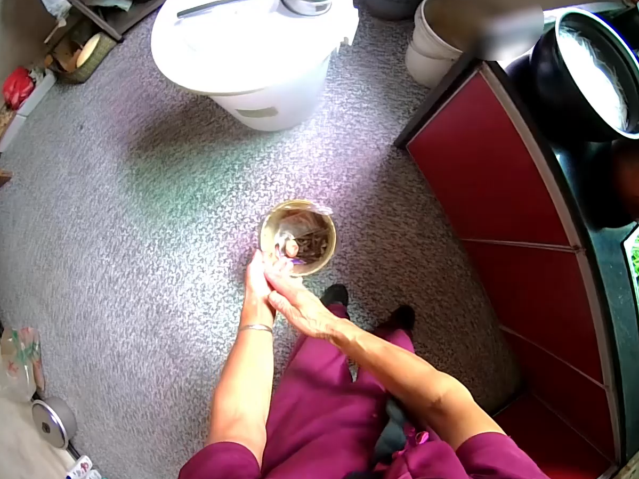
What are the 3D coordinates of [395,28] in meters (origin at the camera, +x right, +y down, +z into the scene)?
(0.321, -0.972, 1.224)

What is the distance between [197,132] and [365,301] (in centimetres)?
100.0

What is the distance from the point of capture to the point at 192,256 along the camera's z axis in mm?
1287

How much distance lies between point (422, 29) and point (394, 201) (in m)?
0.667

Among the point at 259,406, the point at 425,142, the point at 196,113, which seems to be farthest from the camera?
the point at 196,113

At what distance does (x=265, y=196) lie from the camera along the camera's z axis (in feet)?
4.161

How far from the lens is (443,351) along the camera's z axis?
4.065ft

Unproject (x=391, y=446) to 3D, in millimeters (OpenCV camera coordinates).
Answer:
(73, 214, 283)

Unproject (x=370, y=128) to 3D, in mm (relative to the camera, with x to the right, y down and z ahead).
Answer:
(199, -451, 1251)

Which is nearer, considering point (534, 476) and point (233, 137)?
point (534, 476)

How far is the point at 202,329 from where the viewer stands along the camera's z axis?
1296mm

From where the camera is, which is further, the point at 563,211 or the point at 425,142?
the point at 425,142

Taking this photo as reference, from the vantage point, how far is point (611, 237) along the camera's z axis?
44.1 centimetres

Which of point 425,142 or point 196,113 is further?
point 196,113

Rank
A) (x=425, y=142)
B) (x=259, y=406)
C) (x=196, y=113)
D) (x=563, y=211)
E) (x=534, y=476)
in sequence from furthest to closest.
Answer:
(x=196, y=113)
(x=425, y=142)
(x=563, y=211)
(x=259, y=406)
(x=534, y=476)

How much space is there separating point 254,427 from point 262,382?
0.236 ft

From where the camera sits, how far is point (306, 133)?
4.156ft

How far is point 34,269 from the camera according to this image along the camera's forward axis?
1.327 meters

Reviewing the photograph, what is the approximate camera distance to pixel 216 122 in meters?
1.263

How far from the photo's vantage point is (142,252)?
1.285 meters

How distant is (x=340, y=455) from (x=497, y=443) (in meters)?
0.162

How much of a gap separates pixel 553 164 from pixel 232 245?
1.126 metres

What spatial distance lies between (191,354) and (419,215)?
1.135 m
